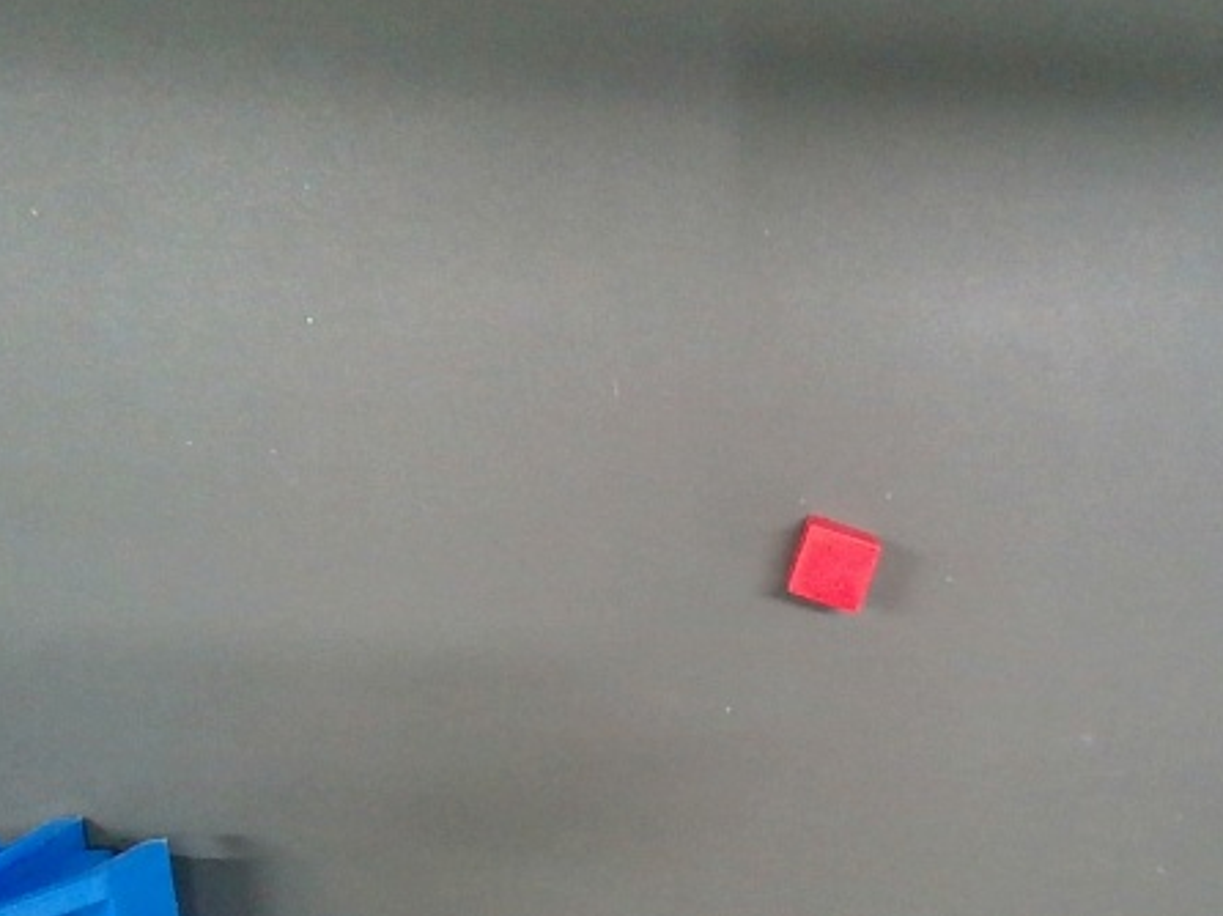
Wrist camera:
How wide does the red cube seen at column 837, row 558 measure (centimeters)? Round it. 4 cm wide.
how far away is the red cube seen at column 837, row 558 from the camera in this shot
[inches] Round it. The depth is 21 in.
